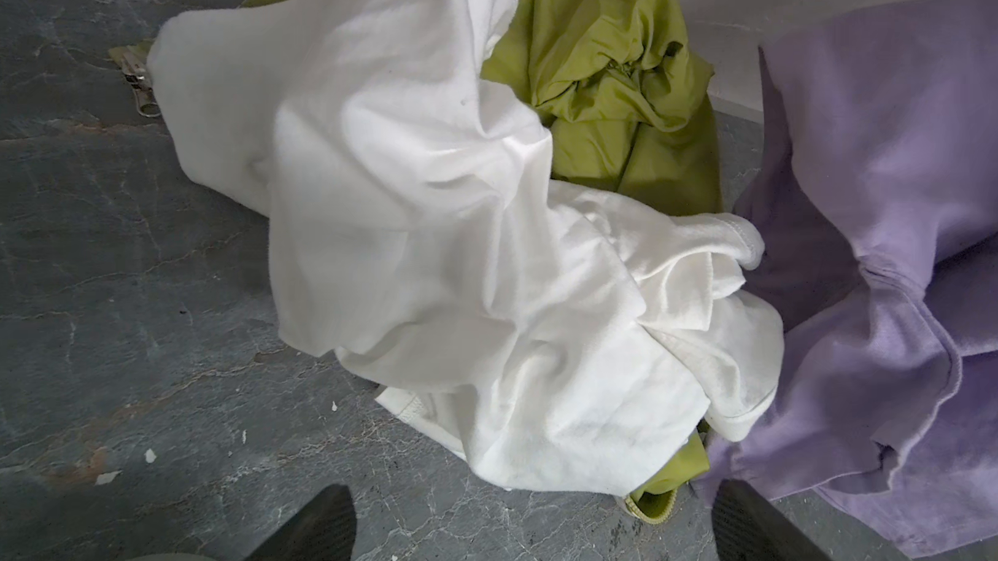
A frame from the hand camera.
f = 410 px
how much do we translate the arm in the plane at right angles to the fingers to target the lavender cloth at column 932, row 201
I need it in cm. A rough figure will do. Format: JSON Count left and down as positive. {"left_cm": -20, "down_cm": -3}
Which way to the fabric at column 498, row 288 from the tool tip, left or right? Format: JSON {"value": "left"}
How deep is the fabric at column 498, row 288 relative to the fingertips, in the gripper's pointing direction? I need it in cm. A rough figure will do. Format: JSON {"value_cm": 9}
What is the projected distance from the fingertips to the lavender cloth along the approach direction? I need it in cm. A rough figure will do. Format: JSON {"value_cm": 13}
